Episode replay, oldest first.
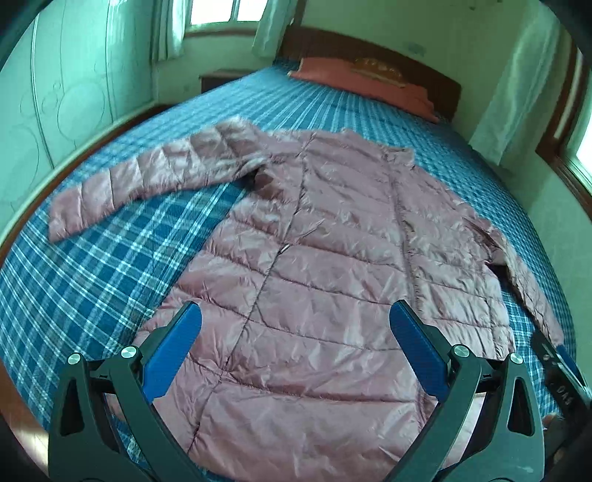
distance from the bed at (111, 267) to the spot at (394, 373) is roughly thirty-five centimetres
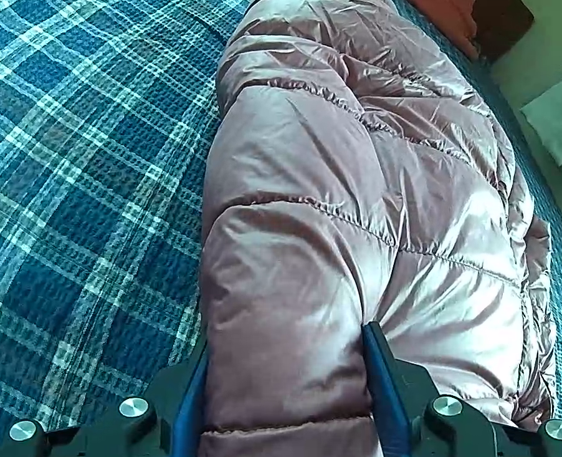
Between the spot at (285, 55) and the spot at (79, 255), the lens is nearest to the spot at (79, 255).
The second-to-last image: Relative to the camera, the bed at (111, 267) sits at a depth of twenty-three centimetres.
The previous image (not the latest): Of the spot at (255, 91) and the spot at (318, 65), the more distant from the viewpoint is the spot at (318, 65).
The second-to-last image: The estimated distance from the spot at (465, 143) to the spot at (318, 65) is one hundred thirteen centimetres.
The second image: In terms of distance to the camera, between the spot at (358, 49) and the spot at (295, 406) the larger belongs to the spot at (358, 49).
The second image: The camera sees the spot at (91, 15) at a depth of twenty centimetres.
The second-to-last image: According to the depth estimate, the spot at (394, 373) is nineteen centimetres from the camera.
